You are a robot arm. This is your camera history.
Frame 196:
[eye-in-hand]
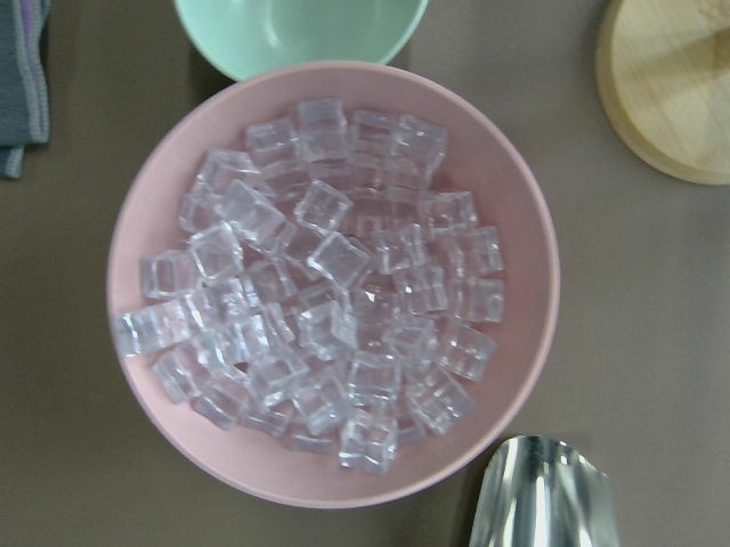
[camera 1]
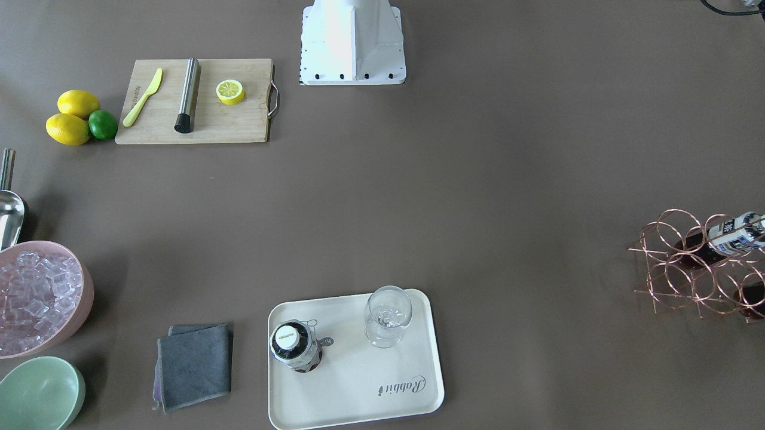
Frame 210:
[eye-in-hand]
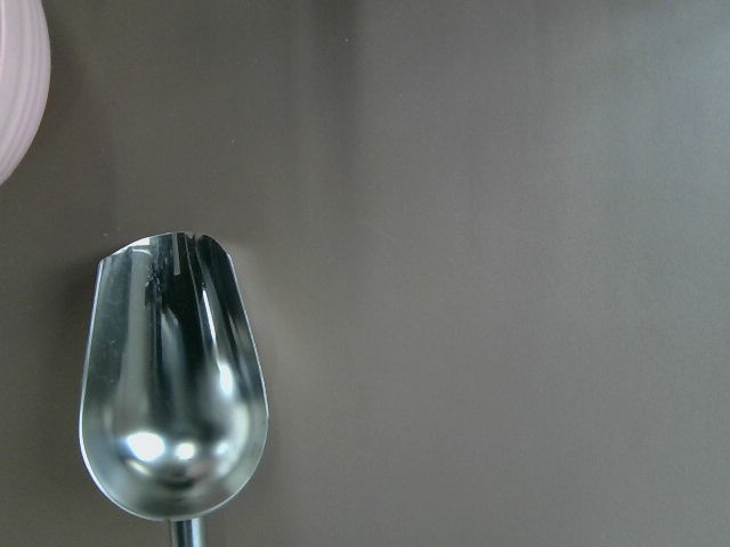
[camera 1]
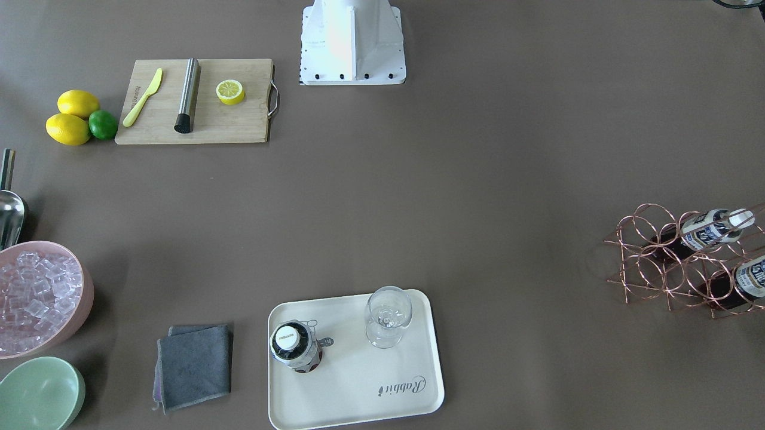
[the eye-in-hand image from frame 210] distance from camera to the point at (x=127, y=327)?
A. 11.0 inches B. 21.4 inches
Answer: A
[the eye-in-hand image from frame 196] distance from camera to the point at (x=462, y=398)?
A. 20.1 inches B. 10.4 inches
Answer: B
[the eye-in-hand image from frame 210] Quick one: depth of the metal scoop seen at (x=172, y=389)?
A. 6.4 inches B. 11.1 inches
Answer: B
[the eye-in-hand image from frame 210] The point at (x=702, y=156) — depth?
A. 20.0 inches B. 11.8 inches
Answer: B
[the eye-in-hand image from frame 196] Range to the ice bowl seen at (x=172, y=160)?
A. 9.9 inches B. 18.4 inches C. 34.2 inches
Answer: A
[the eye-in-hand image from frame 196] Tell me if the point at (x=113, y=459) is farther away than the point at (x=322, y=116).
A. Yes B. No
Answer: A
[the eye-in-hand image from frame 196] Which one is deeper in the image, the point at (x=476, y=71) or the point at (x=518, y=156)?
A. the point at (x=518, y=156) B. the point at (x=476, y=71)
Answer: B
